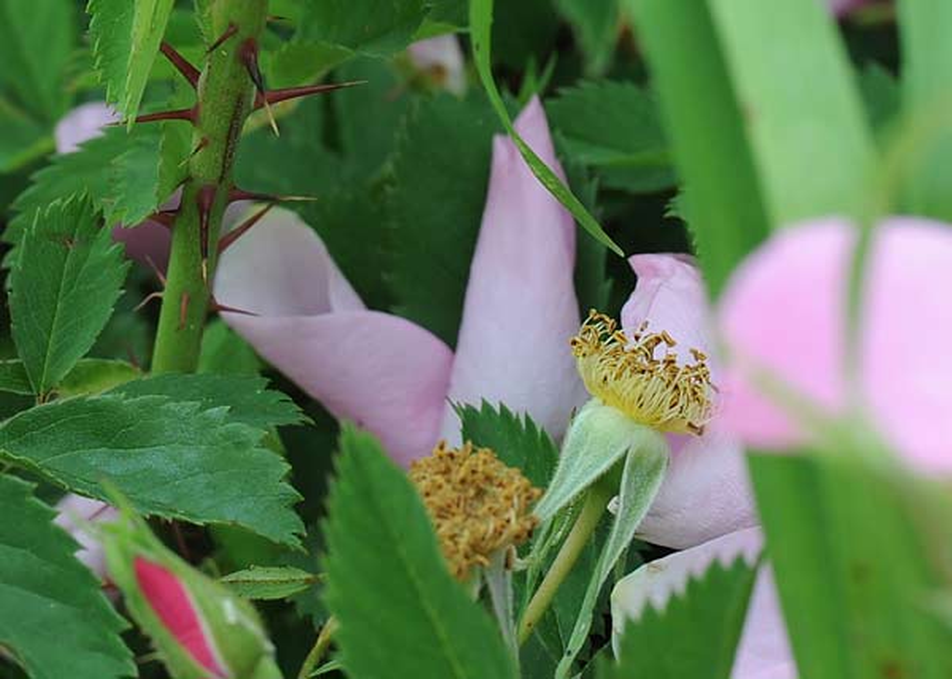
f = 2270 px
What length does the pale pink petal located at [519, 292] have in cm? No need to be exact.
Answer: 4cm
Is the green leaflet located at [62, 289]'s width under 2.4cm? Return a boolean.
Answer: True
how long the green leaflet located at [62, 289] is in cm? No need to be exact.
Answer: 2cm
What's the spatial distance between the yellow stamen cluster located at [643, 376] and the serrated leaf located at [438, 208] in cm? No need to be exact.
Answer: 6cm
Which of the green stem located at [567, 556] and the pale pink petal located at [519, 292] is at the front, depth-wise?
Answer: The green stem
